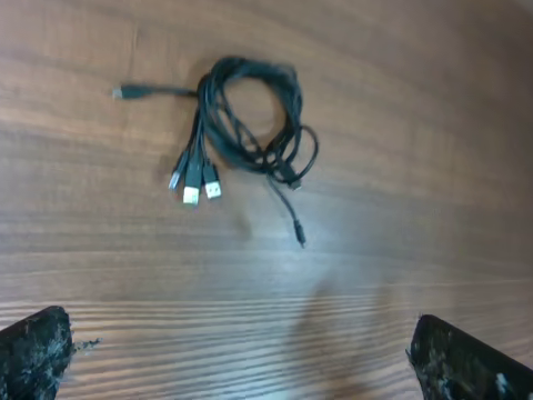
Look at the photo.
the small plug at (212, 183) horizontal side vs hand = left
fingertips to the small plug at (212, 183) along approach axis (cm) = 21.9
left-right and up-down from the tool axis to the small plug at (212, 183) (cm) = left by 2.9 and down by 5.3
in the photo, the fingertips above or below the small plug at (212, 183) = below
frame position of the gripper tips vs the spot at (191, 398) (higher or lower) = higher
